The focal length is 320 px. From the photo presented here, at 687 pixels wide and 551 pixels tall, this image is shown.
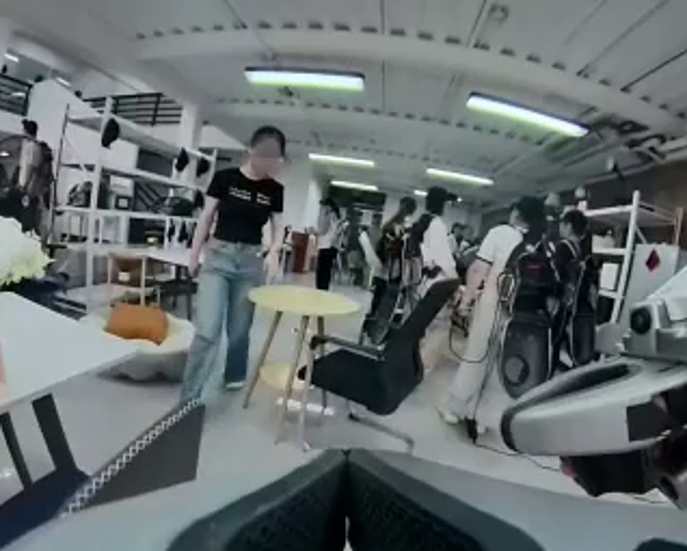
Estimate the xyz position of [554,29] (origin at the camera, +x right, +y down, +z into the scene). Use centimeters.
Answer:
(154.6, -183.2, 184.5)

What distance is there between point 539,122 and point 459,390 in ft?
8.42

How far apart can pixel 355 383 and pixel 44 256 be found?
1.19 meters

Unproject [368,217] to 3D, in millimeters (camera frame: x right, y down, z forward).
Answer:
(382, -906, 4993)

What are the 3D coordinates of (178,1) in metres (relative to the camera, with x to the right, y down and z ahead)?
(-1.381, -2.336, 2.121)

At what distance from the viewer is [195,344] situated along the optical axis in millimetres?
1589

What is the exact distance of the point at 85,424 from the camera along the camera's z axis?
1281 mm

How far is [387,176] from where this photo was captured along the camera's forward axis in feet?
15.57

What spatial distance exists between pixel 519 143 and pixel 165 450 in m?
5.03

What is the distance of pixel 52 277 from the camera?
2044 millimetres

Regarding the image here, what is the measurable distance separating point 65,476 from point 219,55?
11.525 ft

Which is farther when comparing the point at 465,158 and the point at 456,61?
the point at 465,158

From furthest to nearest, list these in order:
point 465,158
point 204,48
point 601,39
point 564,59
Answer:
1. point 465,158
2. point 204,48
3. point 564,59
4. point 601,39

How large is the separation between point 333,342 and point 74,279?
2.68 meters

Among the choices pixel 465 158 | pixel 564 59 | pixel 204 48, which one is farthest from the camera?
pixel 465 158

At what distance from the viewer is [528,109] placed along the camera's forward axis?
2575mm

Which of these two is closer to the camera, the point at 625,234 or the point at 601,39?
the point at 601,39

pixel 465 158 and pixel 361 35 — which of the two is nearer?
pixel 361 35

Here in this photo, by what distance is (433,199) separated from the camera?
2287 mm

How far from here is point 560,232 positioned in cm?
213.4

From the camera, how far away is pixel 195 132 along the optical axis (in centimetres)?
409.0

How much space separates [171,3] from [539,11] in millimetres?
2882

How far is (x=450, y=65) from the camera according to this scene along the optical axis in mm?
2474
